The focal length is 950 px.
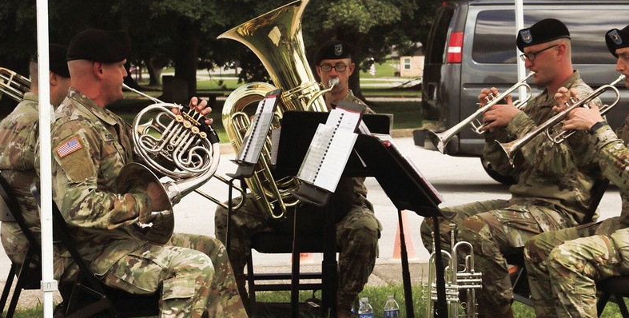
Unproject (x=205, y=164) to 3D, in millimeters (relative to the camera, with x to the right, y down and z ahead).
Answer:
(-482, 26, 4208)

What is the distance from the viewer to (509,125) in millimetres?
4669

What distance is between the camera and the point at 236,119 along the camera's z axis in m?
5.22

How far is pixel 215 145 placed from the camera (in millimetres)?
4246

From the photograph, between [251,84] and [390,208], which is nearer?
[251,84]

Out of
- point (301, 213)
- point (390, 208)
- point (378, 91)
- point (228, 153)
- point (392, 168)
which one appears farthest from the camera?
point (378, 91)

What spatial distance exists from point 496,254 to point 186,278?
159 cm

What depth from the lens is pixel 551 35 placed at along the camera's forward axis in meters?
4.80

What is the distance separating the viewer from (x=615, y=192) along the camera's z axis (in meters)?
10.9

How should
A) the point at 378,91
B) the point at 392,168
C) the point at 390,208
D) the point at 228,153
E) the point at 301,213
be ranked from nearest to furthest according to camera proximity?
the point at 392,168
the point at 301,213
the point at 390,208
the point at 228,153
the point at 378,91

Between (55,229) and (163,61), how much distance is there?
31.4 metres

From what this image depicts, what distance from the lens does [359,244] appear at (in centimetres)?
534

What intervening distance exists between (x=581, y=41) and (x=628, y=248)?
22.1 ft

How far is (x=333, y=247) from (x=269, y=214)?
44cm

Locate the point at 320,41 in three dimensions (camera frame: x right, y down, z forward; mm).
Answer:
(129, -2678, 21763)

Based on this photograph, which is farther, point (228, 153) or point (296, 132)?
point (228, 153)

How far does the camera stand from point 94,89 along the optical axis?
428cm

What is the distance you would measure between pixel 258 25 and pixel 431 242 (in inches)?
58.9

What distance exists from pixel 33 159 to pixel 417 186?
1904 mm

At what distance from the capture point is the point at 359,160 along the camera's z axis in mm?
4265

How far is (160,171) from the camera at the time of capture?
412 centimetres

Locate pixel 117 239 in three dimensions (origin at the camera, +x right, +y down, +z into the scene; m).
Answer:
(-0.86, 0.35, 4.18)

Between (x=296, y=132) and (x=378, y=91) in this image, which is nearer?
(x=296, y=132)
